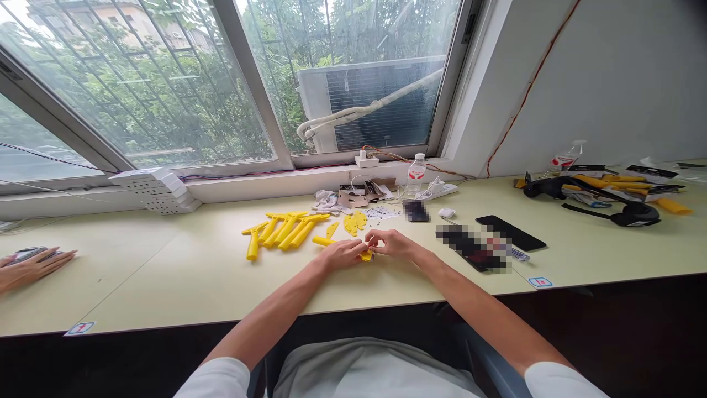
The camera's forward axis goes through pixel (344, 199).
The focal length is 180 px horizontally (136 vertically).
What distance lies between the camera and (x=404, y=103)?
0.707 metres

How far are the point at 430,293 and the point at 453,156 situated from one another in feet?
2.331

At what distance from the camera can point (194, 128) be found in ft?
4.282

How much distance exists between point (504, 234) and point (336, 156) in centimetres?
72.3

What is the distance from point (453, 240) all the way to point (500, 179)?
62.6cm

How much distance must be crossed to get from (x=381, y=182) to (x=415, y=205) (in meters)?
0.198

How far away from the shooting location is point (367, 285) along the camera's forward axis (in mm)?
402

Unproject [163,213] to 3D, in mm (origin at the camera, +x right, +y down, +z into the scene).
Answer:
(-817, 83, 794)

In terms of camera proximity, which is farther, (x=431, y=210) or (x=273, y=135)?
(x=273, y=135)

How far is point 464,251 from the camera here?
18.24 inches

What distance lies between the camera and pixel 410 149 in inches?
33.32

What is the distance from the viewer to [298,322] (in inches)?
42.46

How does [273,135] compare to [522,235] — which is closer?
[522,235]

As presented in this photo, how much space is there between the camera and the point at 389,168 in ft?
2.571

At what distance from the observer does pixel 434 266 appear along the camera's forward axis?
375 millimetres

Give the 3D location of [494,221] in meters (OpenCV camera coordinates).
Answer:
(0.487, 0.091, 0.568)

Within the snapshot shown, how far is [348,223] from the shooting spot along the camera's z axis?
611 millimetres

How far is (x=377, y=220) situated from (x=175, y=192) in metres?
0.825

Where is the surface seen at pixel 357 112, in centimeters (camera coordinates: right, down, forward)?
(6.0, -49.8, 75.7)

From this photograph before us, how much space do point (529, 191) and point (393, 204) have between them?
1.690 ft
